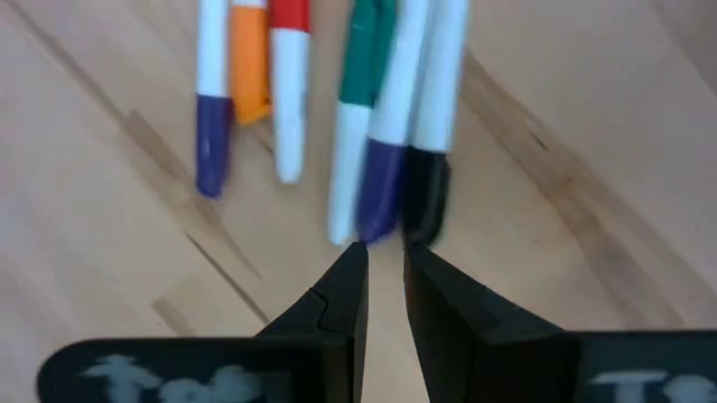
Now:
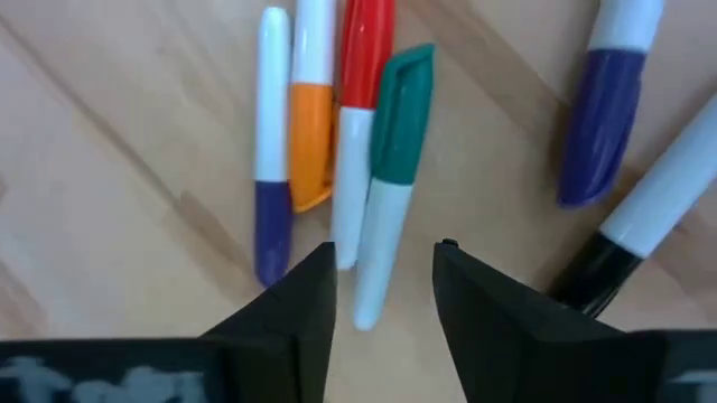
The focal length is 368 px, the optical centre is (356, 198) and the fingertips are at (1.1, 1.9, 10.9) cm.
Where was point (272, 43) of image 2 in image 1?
out of view
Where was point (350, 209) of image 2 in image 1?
[290, 126]
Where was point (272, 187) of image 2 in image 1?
[213, 102]
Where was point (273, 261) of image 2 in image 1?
[212, 173]
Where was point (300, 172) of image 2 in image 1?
[242, 90]
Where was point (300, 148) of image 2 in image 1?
[241, 67]
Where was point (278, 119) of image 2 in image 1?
[219, 37]
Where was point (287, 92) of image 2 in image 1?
[228, 12]
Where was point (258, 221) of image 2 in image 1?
[198, 133]
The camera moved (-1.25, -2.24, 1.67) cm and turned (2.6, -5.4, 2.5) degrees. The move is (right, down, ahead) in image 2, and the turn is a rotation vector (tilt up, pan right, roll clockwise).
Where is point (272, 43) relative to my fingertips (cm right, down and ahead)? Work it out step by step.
Match in image 1: out of view, so can't triangulate
Estimated depth ≈ 10.8 cm
Right of the camera = (x - centre x) * depth / focal length = (272 - 356) * 10.8 / 368 = -2.5 cm
Down from the camera = (y - centre y) * depth / focal length = (43 - 198) * 10.8 / 368 = -4.5 cm
Offset = (right, down, depth) - fingertips = (-2.5, -4.5, 10.8) - (1.1, 1.9, 10.9) = (-3.6, -6.4, -0.1) cm
Between the fingers? no
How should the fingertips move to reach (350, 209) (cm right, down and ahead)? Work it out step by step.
Match in image 1: (290, 126)
Lens distortion: small
Corrected for the turn = (290, 126) rotated by (-2.6, 5.4, -2.5) degrees = (323, 146)
Shift in y = 146 - 209 = -63 px
Pixels from centre = 146 - 198 = -52 px
Depth = (focal length * move down - pixels from centre * move ahead) / shift = (368 * (-2.24) - (-52) * 1.67) / (-63) = (-824.32 - (-86.84)) / (-63) = -737.48 / (-63) = 11.7 cm
Right of the camera = (x - centre x) * depth / focal length = (350 - 356) * 11.7 / 368 = -0.2 cm
Down from the camera = (y - centre y) * depth / focal length = (209 - 198) * 11.7 / 368 = 0.3 cm
Offset = (right, down, depth) - fingertips = (-0.2, 0.3, 11.7) - (1.1, 1.9, 10.9) = (-1.3, -1.6, 0.8) cm
Between the fingers? maybe
